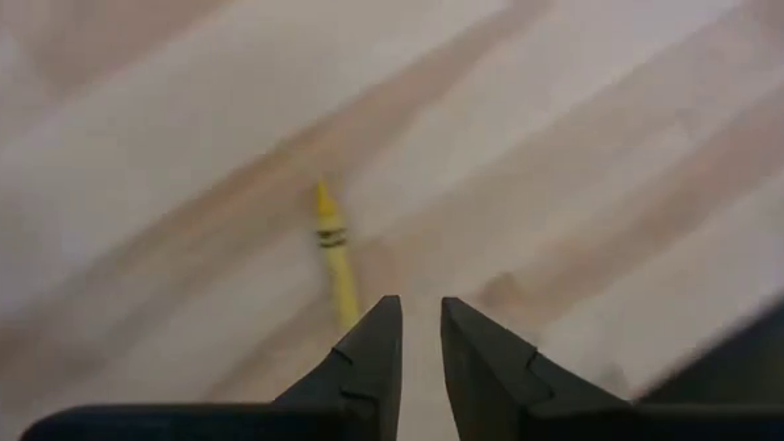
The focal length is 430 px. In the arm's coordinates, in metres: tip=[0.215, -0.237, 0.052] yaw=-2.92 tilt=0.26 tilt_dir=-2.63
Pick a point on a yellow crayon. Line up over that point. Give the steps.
Yellow crayon: pixel (332, 225)
Going straight down, the gripper lands at: (373, 252)
Gap right in the image ≈ -0.016 m
Gap up in the image ≈ 0.012 m
Image right, in the arm's axes = (cos(yaw), sin(yaw)) = (cos(-2.92), sin(-2.92)) = (-0.976, -0.220)
Image up, in the arm's axes = (-sin(yaw), cos(yaw)) = (0.220, -0.976)
Move = gap right · image right + gap up · image up = -0.016 · (-0.976, -0.220) + 0.012 · (0.220, -0.976) = (0.018, -0.008) m
Goal = tip + move = (0.215, -0.237) + (0.018, -0.008) = (0.233, -0.245) m
Distance to move = √(0.018² + (-0.008)²) = 0.01970 m
Lined up to begin with (within 0.02 m)? 0.01970 < 0.02, so yes
